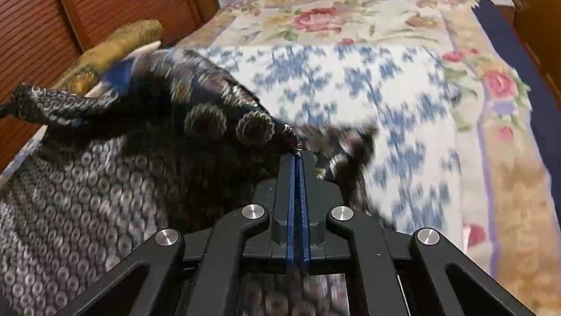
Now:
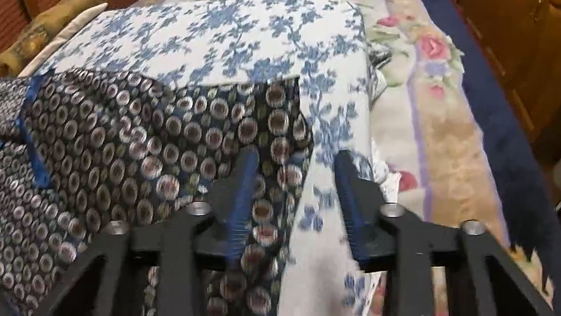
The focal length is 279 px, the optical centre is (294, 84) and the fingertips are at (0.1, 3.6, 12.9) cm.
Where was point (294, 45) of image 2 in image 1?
[376, 108]
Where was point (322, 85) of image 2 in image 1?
[411, 162]
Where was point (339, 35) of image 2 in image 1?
[424, 94]
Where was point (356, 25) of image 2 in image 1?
[440, 81]
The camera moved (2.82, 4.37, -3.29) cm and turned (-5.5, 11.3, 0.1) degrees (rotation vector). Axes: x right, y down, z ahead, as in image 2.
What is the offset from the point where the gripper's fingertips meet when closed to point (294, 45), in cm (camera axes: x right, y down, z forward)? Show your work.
Match in image 1: (376, 108)
Lens distortion: small
Corrected for the turn = (376, 108) rotated by (5.5, -11.3, -0.1) degrees = (319, 81)
Parallax in y = 81 - 45 = 36 px
Pixels from centre = 81 - 84 = -3 px
Depth = (focal length * move down - pixels from centre * move ahead) / parallax = (279 * 4.37 - (-3) * (-3.29)) / 36 = (1219.23 - 9.87) / 36 = 1209.36 / 36 = 33.6 cm
Right of the camera = (x - centre x) * depth / focal length = (294 - 294) * 33.6 / 279 = 0.0 cm
Down from the camera = (y - centre y) * depth / focal length = (45 - 84) * 33.6 / 279 = -4.7 cm
From the fingertips = (right, down, depth) - fingertips = (0.0, -4.7, 33.6) - (0.1, 3.6, 12.9) = (-0.1, -8.3, 20.7) cm
Between the fingers? no
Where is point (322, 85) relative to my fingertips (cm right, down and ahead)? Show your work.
Match in image 1: (411, 162)
Lens distortion: too large to triangulate
Estimated depth ~ 27.1 cm
Right of the camera = (x - centre x) * depth / focal length = (322 - 294) * 27.1 / 279 = 2.7 cm
Down from the camera = (y - centre y) * depth / focal length = (85 - 84) * 27.1 / 279 = 0.1 cm
From the fingertips = (right, down, depth) - fingertips = (2.7, 0.1, 27.1) - (0.1, 3.6, 12.9) = (2.6, -3.5, 14.2) cm
Between the fingers? no
